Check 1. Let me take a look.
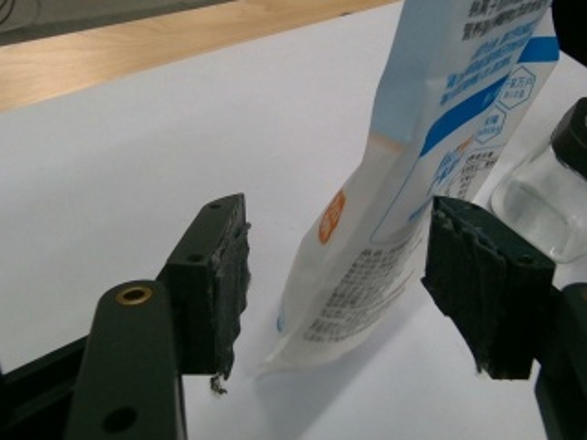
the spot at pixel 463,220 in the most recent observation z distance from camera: 89mm
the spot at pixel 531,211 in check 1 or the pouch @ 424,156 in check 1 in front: the pouch @ 424,156 in check 1
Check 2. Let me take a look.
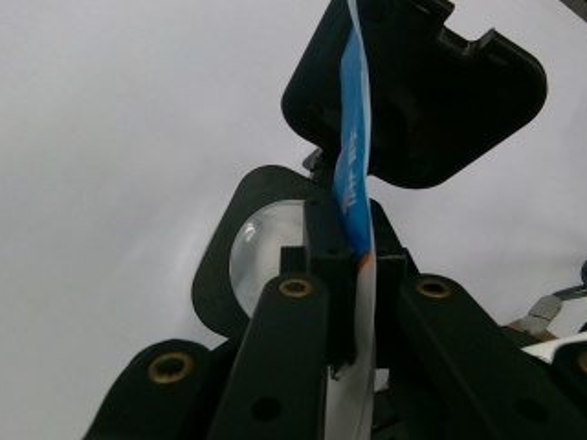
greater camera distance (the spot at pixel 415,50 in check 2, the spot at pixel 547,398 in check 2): the spot at pixel 415,50 in check 2
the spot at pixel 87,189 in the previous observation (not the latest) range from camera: 220mm
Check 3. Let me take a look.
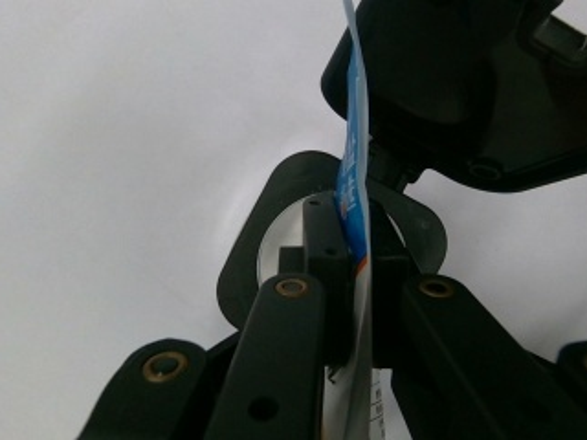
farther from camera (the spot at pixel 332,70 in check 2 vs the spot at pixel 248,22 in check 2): the spot at pixel 248,22 in check 2
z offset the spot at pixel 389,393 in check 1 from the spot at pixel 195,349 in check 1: 118mm
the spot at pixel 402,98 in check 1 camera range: 92mm
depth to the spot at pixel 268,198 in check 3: 144mm
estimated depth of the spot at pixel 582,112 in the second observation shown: 335mm
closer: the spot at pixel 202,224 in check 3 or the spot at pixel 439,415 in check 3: the spot at pixel 439,415 in check 3
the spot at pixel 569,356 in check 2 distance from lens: 60mm
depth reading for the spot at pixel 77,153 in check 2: 227mm
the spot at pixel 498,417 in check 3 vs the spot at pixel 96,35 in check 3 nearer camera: the spot at pixel 498,417 in check 3
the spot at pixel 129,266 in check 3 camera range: 225mm
